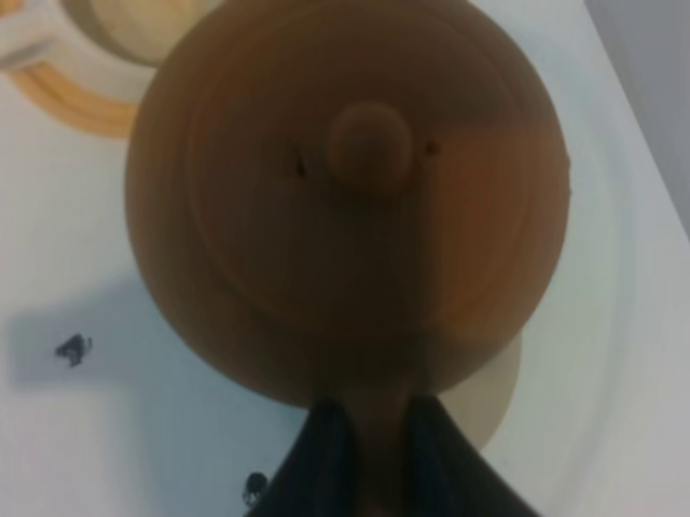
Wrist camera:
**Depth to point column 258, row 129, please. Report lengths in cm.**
12.9 cm

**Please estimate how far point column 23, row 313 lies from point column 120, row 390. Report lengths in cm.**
3.9 cm

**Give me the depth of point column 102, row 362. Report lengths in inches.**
8.3 in

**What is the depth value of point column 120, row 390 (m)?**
0.215 m

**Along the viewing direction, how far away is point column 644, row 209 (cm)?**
36.3 cm

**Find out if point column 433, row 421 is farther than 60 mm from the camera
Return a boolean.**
true

